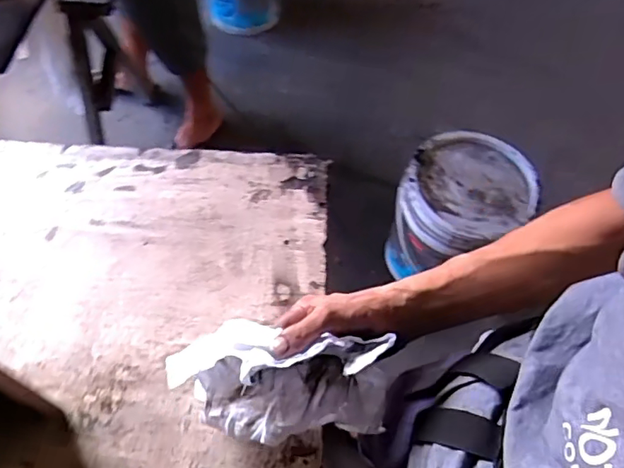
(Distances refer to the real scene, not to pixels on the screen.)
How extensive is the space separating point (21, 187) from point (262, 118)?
135.6 centimetres

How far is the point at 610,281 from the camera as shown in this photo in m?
0.39

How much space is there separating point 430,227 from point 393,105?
97.5 cm

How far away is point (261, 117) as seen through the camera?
1952 mm

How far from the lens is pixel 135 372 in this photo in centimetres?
55.6

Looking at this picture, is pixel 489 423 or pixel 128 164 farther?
pixel 128 164

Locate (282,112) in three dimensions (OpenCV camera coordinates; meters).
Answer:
(-0.112, -0.453, 1.981)

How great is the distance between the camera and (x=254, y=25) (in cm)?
210.9

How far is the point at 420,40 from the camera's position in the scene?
7.190 ft

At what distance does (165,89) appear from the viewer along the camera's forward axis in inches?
75.03

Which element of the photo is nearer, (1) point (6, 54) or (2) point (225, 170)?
(2) point (225, 170)

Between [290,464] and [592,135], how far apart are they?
225.9cm

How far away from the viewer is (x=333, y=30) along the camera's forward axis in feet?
7.46

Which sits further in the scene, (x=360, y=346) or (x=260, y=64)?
(x=260, y=64)

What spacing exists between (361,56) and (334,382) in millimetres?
1813

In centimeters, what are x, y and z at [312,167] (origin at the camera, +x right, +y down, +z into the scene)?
(-0.1, -8.8, 70.2)

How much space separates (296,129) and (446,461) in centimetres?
167.0

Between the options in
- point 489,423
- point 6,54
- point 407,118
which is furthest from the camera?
point 407,118

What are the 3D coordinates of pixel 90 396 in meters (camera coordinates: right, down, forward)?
(-0.230, 0.168, 0.539)

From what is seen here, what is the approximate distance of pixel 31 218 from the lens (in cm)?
63.4

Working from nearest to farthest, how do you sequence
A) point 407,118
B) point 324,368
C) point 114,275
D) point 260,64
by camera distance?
point 324,368 < point 114,275 < point 260,64 < point 407,118

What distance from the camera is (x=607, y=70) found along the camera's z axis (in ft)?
7.37

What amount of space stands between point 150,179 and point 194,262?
0.14 metres
